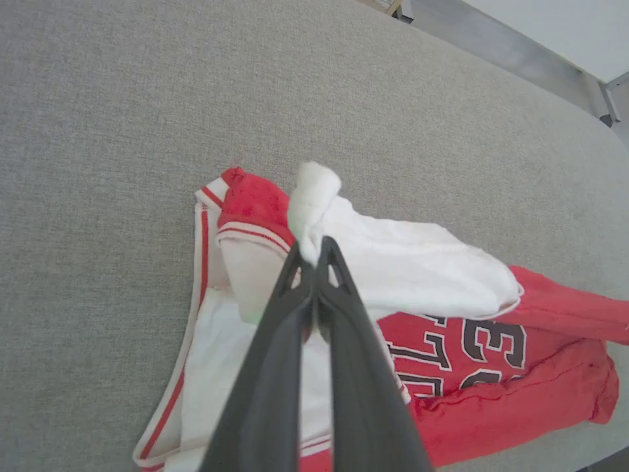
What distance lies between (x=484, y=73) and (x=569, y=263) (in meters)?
0.25

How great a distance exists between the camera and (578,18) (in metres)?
1.06

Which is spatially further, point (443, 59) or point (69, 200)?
point (443, 59)

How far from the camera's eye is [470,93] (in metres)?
0.36

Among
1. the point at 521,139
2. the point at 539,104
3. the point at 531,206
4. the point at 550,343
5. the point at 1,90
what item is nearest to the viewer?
the point at 1,90

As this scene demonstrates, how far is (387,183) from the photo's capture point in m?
0.27

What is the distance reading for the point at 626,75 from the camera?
51.65 inches

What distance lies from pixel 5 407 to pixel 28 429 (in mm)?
16

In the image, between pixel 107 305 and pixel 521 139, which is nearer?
pixel 107 305

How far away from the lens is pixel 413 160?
0.29m

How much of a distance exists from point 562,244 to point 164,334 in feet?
1.34

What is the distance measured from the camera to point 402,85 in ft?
1.02

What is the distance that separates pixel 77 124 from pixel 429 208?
26.6 centimetres

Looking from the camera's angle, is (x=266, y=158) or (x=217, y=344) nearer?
(x=217, y=344)

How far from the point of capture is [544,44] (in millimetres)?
1175

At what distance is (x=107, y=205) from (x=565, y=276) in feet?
1.43

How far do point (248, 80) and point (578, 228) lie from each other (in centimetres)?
41.3

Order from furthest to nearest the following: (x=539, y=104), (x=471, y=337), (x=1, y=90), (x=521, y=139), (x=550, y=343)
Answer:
(x=539, y=104) > (x=521, y=139) > (x=550, y=343) > (x=471, y=337) > (x=1, y=90)

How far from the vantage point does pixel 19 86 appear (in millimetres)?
170

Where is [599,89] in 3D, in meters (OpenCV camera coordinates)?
(1.290, -0.661, 1.409)

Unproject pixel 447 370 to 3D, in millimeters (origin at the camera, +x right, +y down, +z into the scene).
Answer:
(102, 103, 250)

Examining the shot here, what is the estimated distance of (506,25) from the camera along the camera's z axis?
3.575 ft

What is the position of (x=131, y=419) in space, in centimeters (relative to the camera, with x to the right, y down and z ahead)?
(-9.8, 9.9, 16.7)
